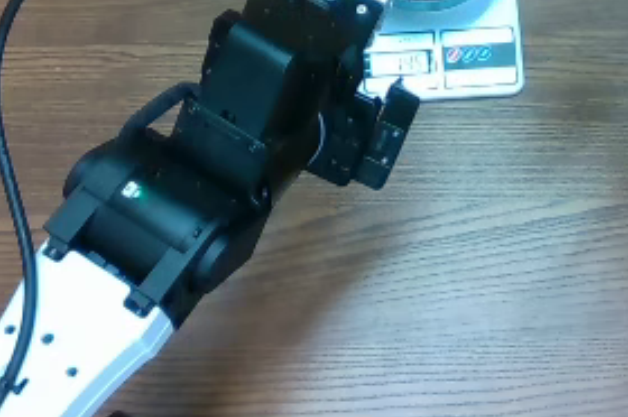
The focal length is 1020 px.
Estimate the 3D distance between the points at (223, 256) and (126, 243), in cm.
4.5
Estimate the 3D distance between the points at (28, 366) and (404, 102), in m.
0.284
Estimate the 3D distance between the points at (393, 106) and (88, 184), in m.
0.225
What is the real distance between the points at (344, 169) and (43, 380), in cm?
24.6
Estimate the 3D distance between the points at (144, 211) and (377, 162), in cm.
21.3
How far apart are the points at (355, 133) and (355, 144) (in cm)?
0.8
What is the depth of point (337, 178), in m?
0.645
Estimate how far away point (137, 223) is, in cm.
46.8
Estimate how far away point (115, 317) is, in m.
0.449
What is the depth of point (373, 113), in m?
0.625
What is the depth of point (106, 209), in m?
0.470
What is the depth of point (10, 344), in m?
0.442
